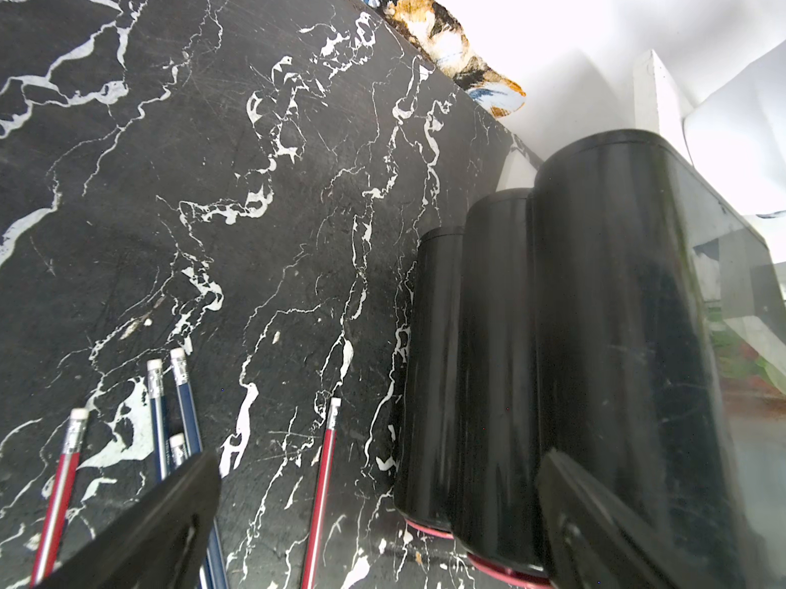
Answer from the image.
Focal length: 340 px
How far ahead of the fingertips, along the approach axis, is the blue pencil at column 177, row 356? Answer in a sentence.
That'd be 94 mm.
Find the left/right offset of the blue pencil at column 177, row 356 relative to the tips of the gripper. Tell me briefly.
Maybe 117 mm left.
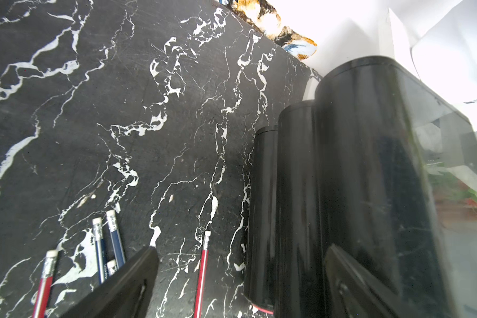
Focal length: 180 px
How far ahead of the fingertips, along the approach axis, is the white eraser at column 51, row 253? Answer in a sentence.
That'd be 39 mm.
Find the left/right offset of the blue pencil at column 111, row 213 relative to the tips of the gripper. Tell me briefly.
Maybe 132 mm left.
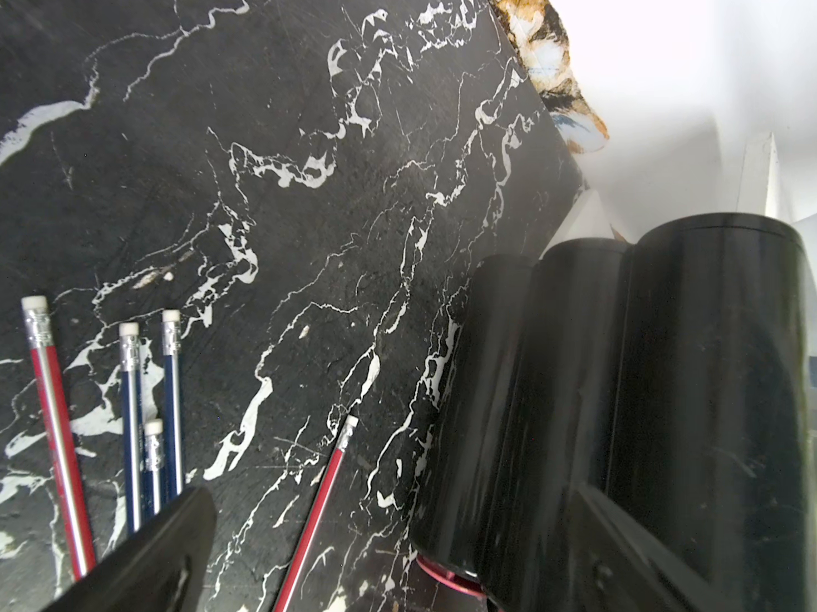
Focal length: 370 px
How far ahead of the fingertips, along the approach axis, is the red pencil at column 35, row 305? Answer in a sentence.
That'd be 68 mm.
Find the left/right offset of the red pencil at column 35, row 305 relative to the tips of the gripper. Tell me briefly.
Maybe 141 mm left.
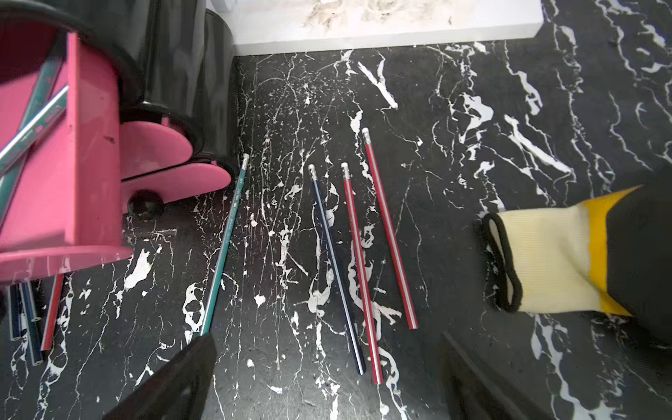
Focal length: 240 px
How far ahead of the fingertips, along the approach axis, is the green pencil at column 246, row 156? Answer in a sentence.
That'd be 211 mm.
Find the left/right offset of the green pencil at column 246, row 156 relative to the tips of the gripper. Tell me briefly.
Maybe 96 mm left.
